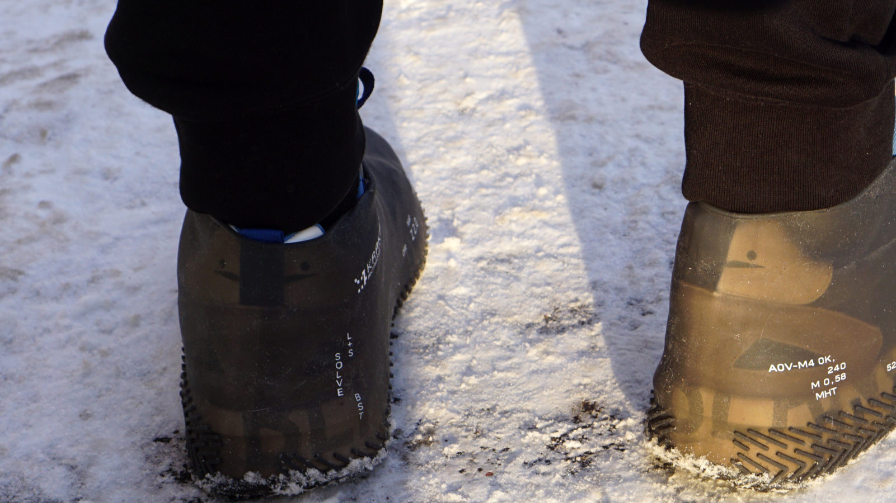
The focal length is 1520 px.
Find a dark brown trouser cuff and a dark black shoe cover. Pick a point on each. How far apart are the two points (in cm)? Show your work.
Dark brown trouser cuff: at (782, 150), depth ~ 75.5 cm
Dark black shoe cover: at (862, 307), depth ~ 82.5 cm
Difference in the image plane ~ 9.6 cm
Depth difference = 82.5 - 75.5 = 7.0 cm
Total distance = sqrt(difference in the image plane**2 + depth difference**2) = sqrt(9.6**2 + 7.0**2) = 11.9 cm
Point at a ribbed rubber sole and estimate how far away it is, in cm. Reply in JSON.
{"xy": [846, 427], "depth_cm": 83.9}
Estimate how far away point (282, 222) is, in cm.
80.4
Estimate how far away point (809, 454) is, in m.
0.834
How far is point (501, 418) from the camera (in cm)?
89.7
